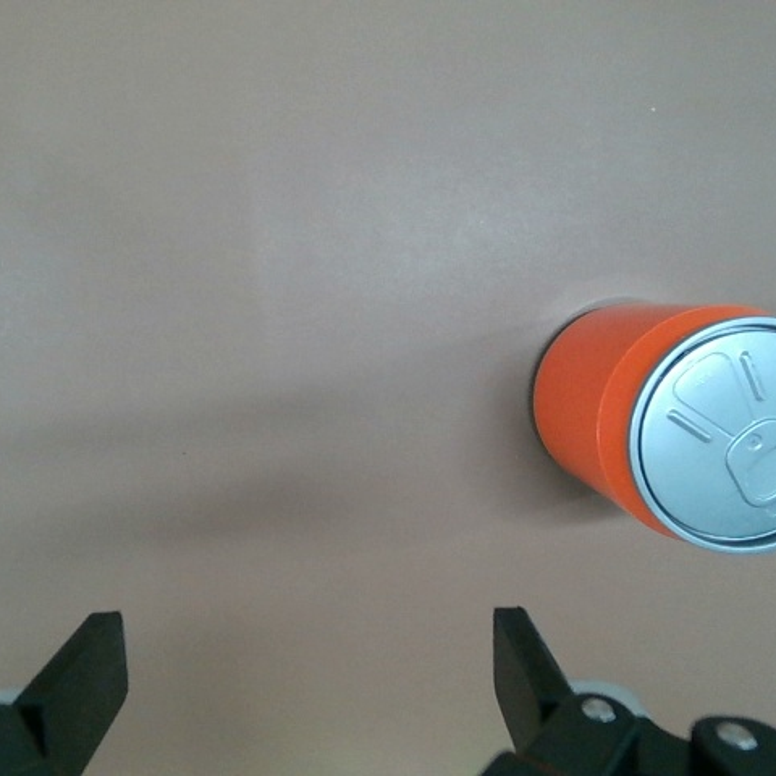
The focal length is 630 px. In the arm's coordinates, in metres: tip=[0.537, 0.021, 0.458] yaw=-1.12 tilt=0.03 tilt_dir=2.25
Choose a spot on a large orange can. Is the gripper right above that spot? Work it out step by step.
Large orange can: pixel (712, 419)
Where the gripper would land: (348, 393)
Gap right in the picture ≈ 0.251 m
Gap up in the picture ≈ 0.005 m (as if seen from straight overhead; perspective puts the point's pixel below the landing spot)
Picture right, in the arm's axes = (cos(yaw), sin(yaw)) = (cos(-1.12), sin(-1.12)) = (0.436, -0.900)
Picture up, in the arm's axes = (-sin(yaw), cos(yaw)) = (0.900, 0.436)
Move = gap right × picture right + gap up × picture up = 0.251 × (0.436, -0.900) + 0.005 × (0.900, 0.436) = (0.114, -0.224) m
Goal = tip + move = (0.537, 0.021) + (0.114, -0.224) = (0.651, -0.203) m
Length of the move = √(0.114² + (-0.224)²) = 0.251 m
Lined up (within 0.02 m)? 0.251 ≥ 0.02, so no
